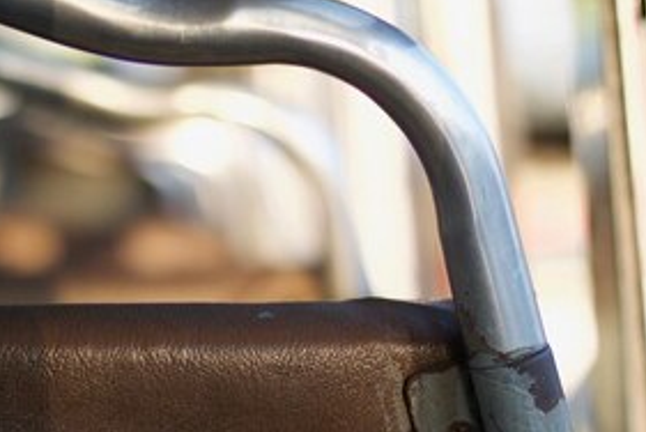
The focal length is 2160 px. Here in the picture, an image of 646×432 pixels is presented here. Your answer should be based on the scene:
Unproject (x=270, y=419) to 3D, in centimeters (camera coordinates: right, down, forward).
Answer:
(-3, 12, 124)

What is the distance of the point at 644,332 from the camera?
2264 millimetres

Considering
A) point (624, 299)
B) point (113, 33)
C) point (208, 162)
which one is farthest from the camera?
point (208, 162)

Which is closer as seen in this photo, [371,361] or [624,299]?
[371,361]

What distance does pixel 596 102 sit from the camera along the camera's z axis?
2.32 meters

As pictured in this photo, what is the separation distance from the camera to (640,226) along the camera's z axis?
7.38 feet

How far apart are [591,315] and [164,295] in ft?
5.47

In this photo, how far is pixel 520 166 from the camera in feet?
12.9

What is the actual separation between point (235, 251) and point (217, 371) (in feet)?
16.9

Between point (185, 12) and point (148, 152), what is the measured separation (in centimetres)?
503

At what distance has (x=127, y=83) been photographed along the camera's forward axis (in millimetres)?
3087

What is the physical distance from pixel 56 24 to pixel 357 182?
13.6 ft

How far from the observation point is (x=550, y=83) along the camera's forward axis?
4.07 meters

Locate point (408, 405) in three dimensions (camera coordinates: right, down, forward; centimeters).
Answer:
(5, 11, 126)

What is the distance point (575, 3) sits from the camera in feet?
7.73

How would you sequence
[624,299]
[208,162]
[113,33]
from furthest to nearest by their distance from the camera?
1. [208,162]
2. [624,299]
3. [113,33]

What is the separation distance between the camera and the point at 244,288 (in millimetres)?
3877

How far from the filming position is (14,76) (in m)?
2.73

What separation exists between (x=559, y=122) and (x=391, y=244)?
114 cm

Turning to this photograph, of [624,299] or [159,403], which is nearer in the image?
[159,403]

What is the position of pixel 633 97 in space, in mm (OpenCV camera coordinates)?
(317, -121, 2225)

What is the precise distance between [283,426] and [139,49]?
0.79ft
